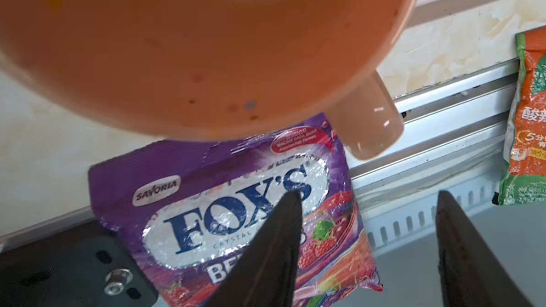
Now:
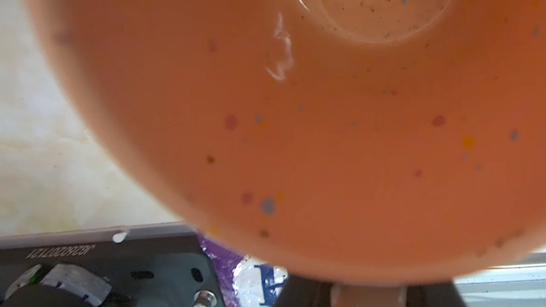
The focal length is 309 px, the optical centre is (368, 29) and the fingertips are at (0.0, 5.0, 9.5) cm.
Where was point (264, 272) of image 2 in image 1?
[176, 224]
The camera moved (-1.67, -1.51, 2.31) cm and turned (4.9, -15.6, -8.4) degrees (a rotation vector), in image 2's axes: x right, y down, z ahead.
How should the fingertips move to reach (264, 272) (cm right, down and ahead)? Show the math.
Match in image 1: (176, 224)
Lens distortion: small
Without the rotation = (176, 224) rotated by (-4.9, 15.6, 8.4) degrees = (246, 212)
Parallax in y = 212 - 272 = -60 px
Pixels from centre = 212 - 29 = 183 px
Depth = (focal length * move down - pixels from centre * move ahead) / parallax = (309 * (-1.51) - 183 * 2.31) / (-60) = (-466.59 - 422.73) / (-60) = -889.32 / (-60) = 14.8 cm
Right of the camera ~ -5.0 cm
Down from the camera ~ 11.0 cm
Offset = (right, down, depth) - fingertips = (-5.0, 11.0, 14.8) - (0.0, 5.0, 9.5) = (-5.0, 6.0, 5.3) cm
Between the fingers? no
